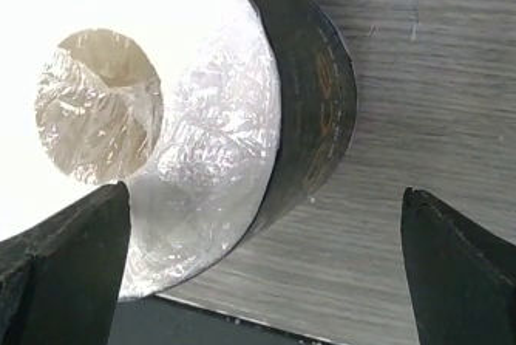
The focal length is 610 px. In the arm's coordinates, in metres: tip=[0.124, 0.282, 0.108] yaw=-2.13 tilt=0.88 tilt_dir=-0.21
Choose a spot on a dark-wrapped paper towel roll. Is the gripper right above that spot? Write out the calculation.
Dark-wrapped paper towel roll: at (121, 50)
Spot straight below the gripper: (261, 208)
Error right in the picture: about -0.035 m
Error up in the picture: about 0.038 m
Picture right, in the arm's axes = (cos(yaw), sin(yaw)) = (cos(-2.13), sin(-2.13)) = (-0.531, -0.848)
Picture up, in the arm's axes = (-sin(yaw), cos(yaw)) = (0.848, -0.531)
Move = error right * picture right + error up * picture up = -0.035 * (-0.531, -0.848) + 0.038 * (0.848, -0.531) = (0.051, 0.010) m
Goal = tip + move = (0.124, 0.282) + (0.051, 0.010) = (0.175, 0.292) m
Distance to move = sqrt(0.051^2 + 0.010^2) = 0.052 m
Lined up (within 0.02 m)? 0.052 >= 0.02, so no
